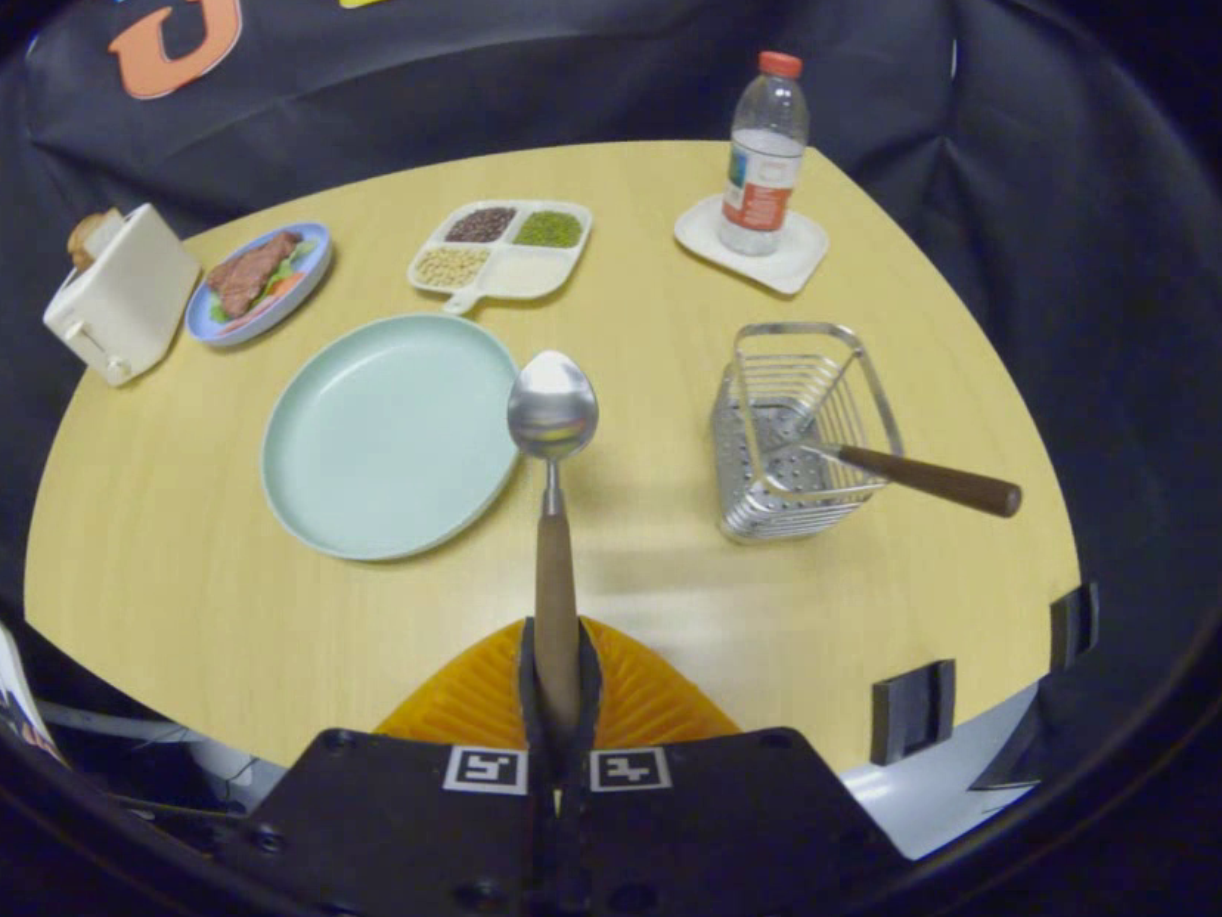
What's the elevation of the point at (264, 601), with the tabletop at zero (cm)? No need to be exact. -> About 0 cm
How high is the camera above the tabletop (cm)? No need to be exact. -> About 28 cm
